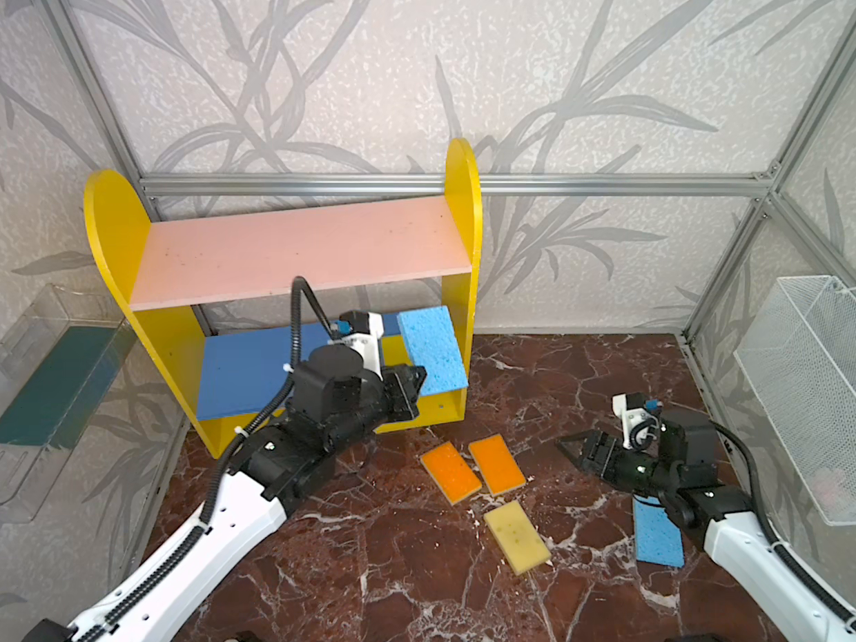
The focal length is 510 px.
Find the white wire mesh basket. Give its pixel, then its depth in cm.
(845, 452), 79.5 cm
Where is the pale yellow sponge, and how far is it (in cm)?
(511, 531), 90.2 cm
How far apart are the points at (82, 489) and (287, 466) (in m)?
0.572
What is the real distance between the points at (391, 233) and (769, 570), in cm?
66.2
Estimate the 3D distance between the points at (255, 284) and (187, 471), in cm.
46.9
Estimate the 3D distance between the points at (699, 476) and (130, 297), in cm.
80.3
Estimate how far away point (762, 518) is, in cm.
57.0
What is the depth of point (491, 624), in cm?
82.0
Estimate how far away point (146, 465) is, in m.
1.023
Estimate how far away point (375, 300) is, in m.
1.212
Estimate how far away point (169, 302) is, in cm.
70.9
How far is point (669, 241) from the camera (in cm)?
109.6
